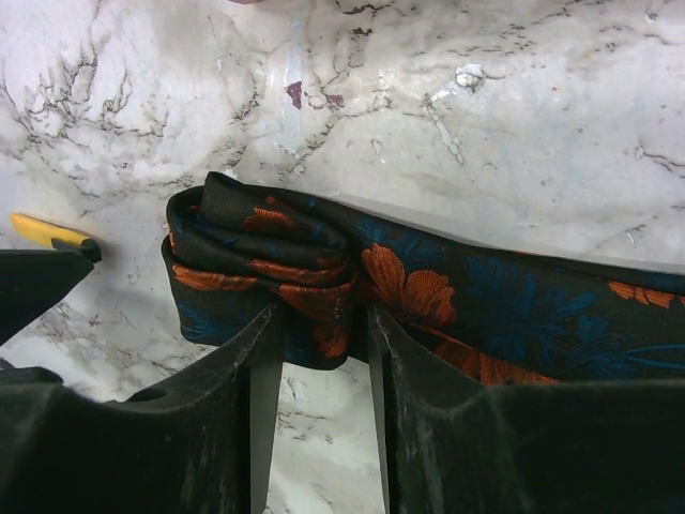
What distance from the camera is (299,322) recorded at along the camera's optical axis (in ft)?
0.460

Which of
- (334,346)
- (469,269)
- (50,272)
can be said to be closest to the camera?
(469,269)

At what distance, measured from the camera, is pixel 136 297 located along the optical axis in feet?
0.747

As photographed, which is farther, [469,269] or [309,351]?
[309,351]

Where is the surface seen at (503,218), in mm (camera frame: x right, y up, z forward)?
(47, 12, 124)

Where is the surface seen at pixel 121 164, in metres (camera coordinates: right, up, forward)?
(-0.112, 0.048, 0.208)

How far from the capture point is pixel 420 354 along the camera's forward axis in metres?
0.097

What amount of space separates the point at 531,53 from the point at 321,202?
0.076 m

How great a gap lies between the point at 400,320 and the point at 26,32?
9.99 inches

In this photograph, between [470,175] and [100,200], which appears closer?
[470,175]

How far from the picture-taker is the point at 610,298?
0.106 m

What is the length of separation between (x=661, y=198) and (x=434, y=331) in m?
0.070

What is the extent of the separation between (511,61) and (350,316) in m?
0.089

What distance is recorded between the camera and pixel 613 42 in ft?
0.334

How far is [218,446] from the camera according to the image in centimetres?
6.7

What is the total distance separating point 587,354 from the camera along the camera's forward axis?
0.359 feet

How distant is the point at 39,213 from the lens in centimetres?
26.1

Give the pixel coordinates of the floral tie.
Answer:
[460,299]
